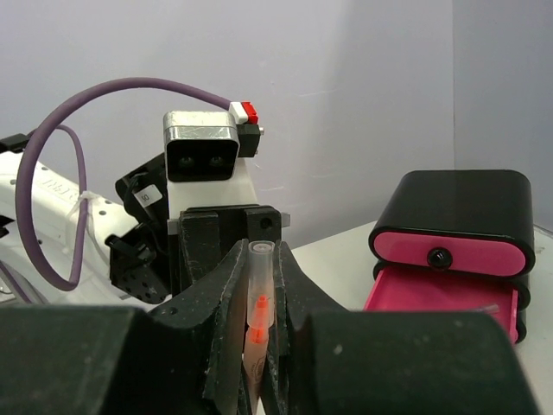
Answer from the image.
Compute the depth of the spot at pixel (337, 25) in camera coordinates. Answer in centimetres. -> The camera is 68.2 centimetres from the spot at pixel (337, 25).
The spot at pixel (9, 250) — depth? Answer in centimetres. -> Approximately 39.7 centimetres.
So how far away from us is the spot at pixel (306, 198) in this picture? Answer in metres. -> 0.822 metres, roughly.
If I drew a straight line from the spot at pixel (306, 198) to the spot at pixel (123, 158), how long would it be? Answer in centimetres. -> About 41.2 centimetres, straight-line.
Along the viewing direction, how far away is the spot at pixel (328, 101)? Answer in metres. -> Somewhere near 0.740 metres.
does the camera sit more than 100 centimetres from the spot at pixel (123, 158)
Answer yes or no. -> no
